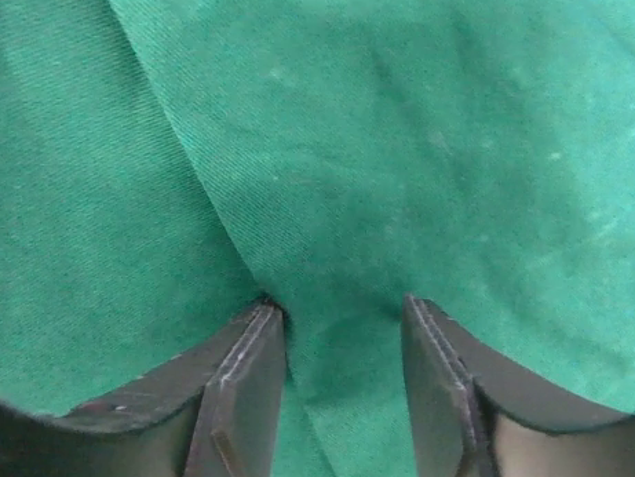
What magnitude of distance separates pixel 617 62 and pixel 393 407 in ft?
0.38

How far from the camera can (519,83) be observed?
0.13m

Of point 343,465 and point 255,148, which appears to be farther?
point 343,465

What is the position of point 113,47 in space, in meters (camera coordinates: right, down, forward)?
(-0.045, -0.043, 0.122)

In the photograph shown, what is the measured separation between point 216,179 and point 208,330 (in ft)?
0.14

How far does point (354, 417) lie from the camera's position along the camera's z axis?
0.16 metres

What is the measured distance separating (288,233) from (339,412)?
58 mm

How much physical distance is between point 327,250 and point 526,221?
0.06 meters

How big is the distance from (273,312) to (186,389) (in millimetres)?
46

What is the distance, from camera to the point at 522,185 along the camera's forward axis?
5.67 inches

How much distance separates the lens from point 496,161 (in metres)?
0.14

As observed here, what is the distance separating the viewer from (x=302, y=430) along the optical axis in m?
0.16

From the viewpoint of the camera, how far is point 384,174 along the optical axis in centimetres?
13.7

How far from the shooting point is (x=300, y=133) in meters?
0.13

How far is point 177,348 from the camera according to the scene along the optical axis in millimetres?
148

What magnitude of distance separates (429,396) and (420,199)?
5.6cm

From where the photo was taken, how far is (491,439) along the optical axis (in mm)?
64

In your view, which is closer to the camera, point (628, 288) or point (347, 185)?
point (347, 185)

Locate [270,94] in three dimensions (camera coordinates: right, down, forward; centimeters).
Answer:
(-1.0, -3.3, 12.3)

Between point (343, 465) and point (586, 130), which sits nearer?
point (586, 130)

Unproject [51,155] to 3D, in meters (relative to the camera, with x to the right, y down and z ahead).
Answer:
(-0.061, -0.019, 0.127)
